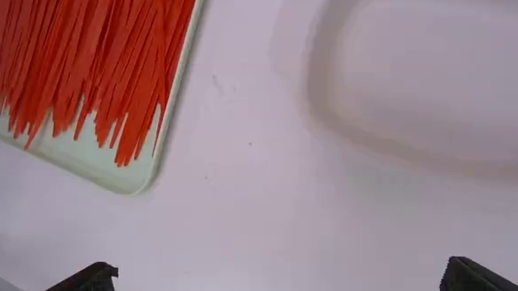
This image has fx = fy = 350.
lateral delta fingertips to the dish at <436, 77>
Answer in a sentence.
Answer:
The lateral move that lines the hand up with the dish at <436, 77> is 0.12 m right.
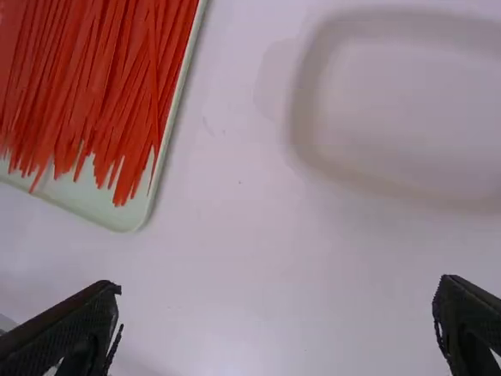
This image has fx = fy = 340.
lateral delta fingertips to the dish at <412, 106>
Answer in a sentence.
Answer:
The lateral move that lines the hand up with the dish at <412, 106> is 0.11 m right.
